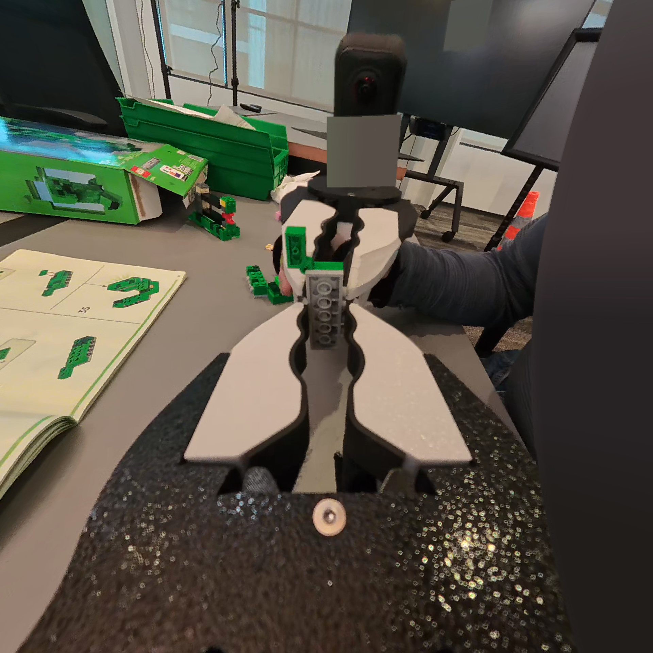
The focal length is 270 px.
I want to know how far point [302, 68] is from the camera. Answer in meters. Somewhere near 3.313 meters.
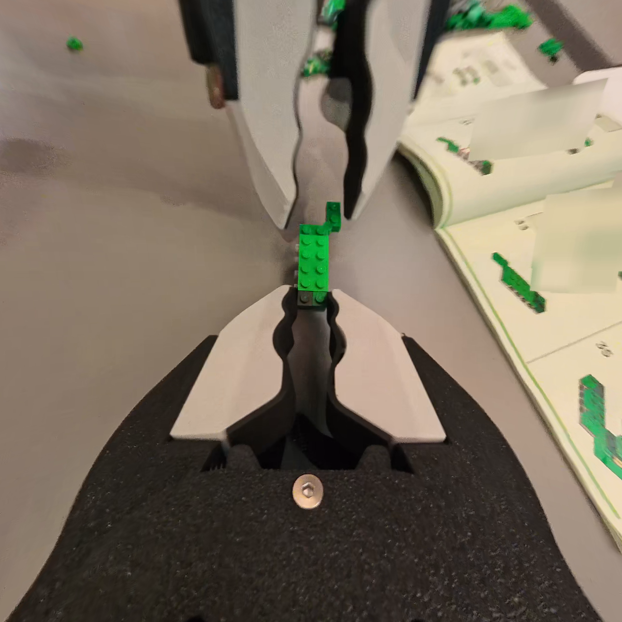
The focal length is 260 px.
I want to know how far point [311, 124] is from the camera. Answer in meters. Somewhere near 0.207 meters.
